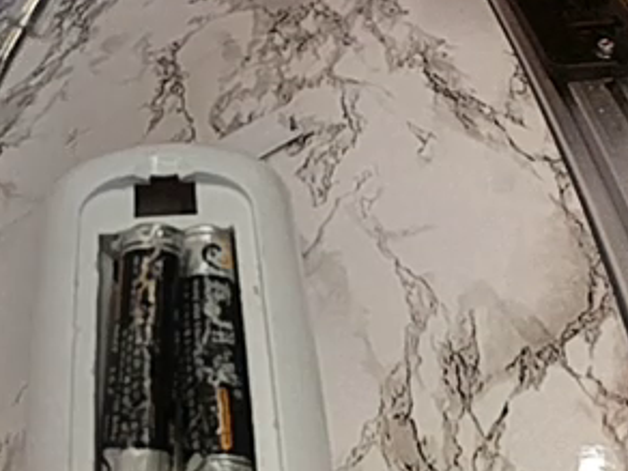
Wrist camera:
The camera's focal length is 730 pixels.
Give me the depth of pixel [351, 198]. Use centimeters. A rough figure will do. 34 cm
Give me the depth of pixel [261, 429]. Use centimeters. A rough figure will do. 10 cm
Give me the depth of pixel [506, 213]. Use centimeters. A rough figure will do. 31 cm
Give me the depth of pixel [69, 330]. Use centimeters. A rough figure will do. 10 cm
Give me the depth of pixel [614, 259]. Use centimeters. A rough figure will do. 29 cm
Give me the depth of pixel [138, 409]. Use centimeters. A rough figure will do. 9 cm
